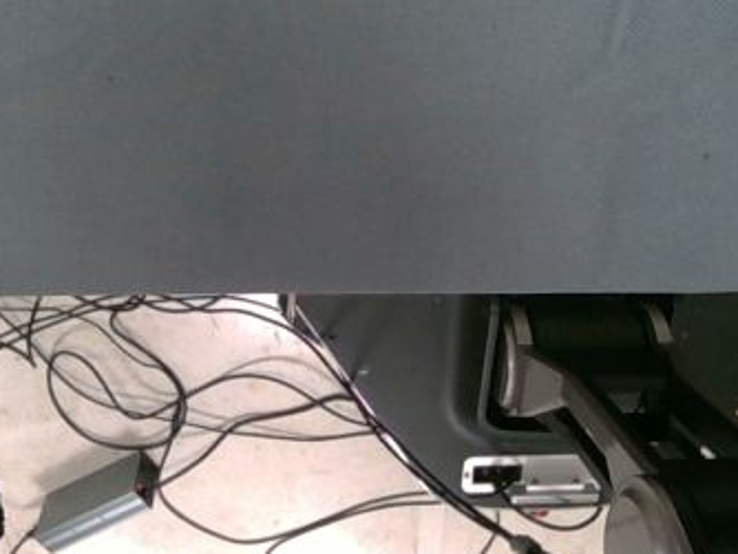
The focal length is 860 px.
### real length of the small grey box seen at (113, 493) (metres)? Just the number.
0.23

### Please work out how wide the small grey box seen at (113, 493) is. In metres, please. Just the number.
0.10

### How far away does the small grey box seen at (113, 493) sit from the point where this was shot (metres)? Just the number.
1.45

